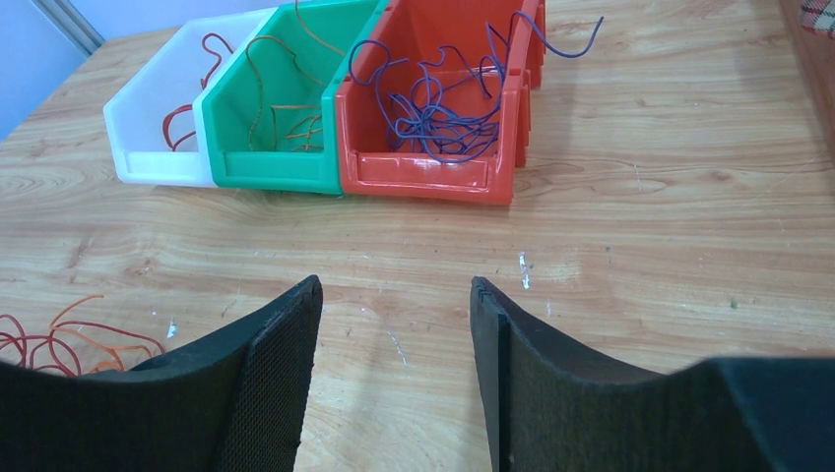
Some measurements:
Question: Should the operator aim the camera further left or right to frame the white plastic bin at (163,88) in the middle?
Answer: Left

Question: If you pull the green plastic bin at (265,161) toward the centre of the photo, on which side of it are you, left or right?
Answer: Right

